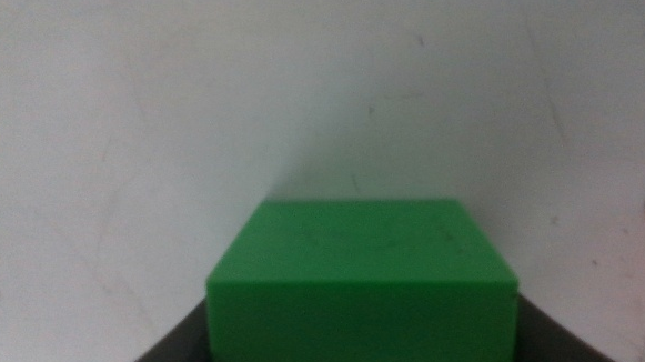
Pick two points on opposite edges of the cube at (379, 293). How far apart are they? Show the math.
Real span ~ 5.4 cm
Endpoints: (207, 293), (517, 293)
Span in the image = 517 - 207 = 310 px
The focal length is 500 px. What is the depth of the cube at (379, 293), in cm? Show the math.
Distance from the camera = focal length * real span / span in the image = 500 * 5.4 / 310 = 8.7 cm
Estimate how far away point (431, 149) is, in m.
0.123
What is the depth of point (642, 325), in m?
0.133
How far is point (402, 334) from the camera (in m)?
0.087
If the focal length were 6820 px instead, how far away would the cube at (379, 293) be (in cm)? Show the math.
Distance from the camera = focal length * real span / span in the image = 6820 * 5.4 / 310 = 118.8 cm
